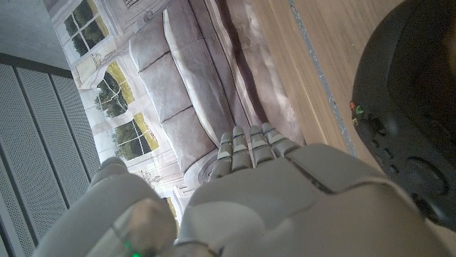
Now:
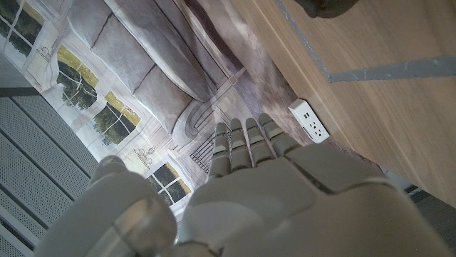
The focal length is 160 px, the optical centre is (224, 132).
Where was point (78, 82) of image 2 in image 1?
[115, 93]
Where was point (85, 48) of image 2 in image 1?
[134, 70]
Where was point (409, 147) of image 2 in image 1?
out of view
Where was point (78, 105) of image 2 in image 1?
[106, 111]
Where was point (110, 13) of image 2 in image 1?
[168, 51]
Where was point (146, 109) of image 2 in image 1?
[168, 141]
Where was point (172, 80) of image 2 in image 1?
[202, 124]
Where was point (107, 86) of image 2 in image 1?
[140, 107]
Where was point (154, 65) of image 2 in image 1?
[190, 106]
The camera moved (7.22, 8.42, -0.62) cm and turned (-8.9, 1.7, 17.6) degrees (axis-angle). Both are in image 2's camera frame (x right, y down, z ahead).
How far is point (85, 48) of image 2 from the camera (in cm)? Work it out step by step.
In image 1: (134, 70)
Lens distortion: small, but non-square pixels can throw off triangulation
Estimated depth ≈ 55.4 cm
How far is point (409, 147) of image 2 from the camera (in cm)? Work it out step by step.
In image 1: out of view, so can't triangulate
Estimated depth ≈ 22.3 cm
